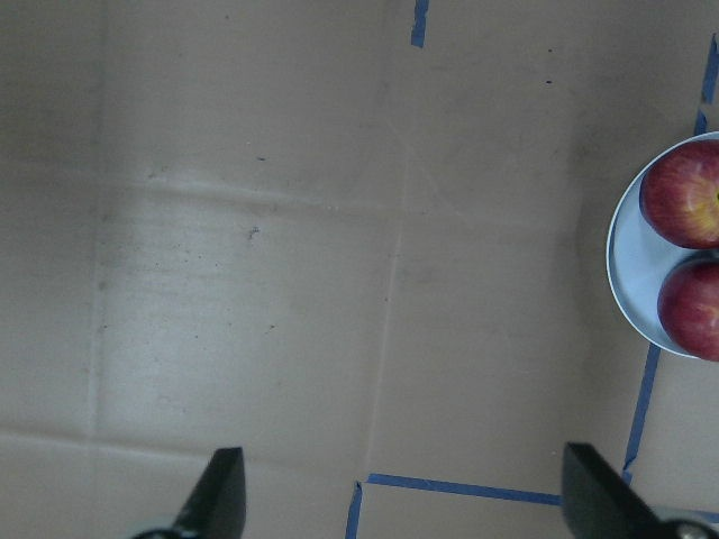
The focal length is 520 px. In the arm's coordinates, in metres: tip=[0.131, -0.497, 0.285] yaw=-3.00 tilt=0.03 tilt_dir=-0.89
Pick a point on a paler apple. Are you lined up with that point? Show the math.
Paler apple: at (680, 185)
Spot straight below the gripper: (382, 309)
Error right in the image: about 0.205 m
Error up in the image: about 0.094 m
Image right, in the arm's axes = (cos(yaw), sin(yaw)) = (cos(-3.00), sin(-3.00)) = (-0.990, -0.141)
Image up, in the arm's axes = (-sin(yaw), cos(yaw)) = (0.141, -0.990)
Move = error right * image right + error up * image up = 0.205 * (-0.990, -0.141) + 0.094 * (0.141, -0.990) = (-0.190, -0.122) m
Goal = tip + move = (0.131, -0.497) + (-0.190, -0.122) = (-0.059, -0.619) m
Length of the move = sqrt((-0.190)^2 + (-0.122)^2) = 0.226 m
Lined up (within 0.02 m)? 0.226 >= 0.02, so no
